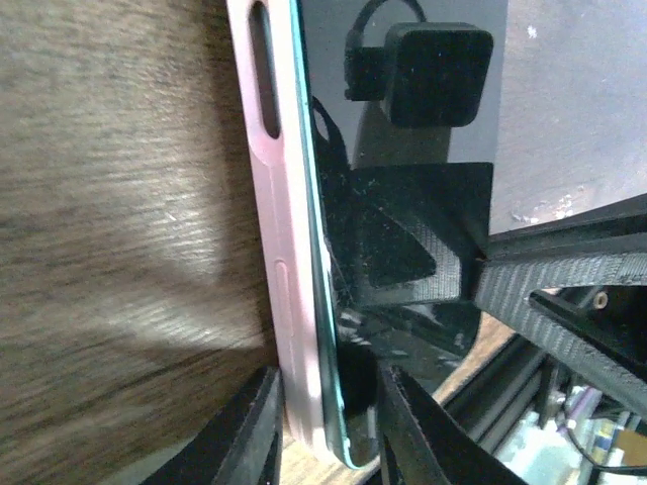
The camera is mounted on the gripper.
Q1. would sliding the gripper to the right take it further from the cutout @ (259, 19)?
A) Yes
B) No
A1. A

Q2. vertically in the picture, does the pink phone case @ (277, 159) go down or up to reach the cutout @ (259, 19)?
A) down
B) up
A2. B

